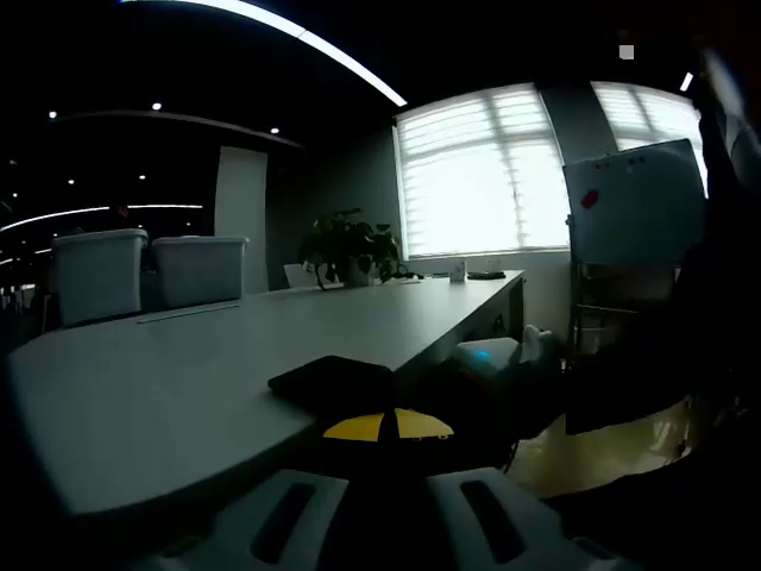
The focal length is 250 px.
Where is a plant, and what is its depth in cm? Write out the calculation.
Position in the image: (339, 240)
Edge pixels: (299, 251), (396, 242)
Size in the image = √((396 - 299)² + (251 - 242)²) = 97 px
Physical size ≈ 40.0 cm
Depth = focal length · physical size / size in the image = 250 · 40.0 / 97 = 103.1 cm
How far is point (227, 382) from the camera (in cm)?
12.9
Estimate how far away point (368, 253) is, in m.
0.950
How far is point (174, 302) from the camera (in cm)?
62.5
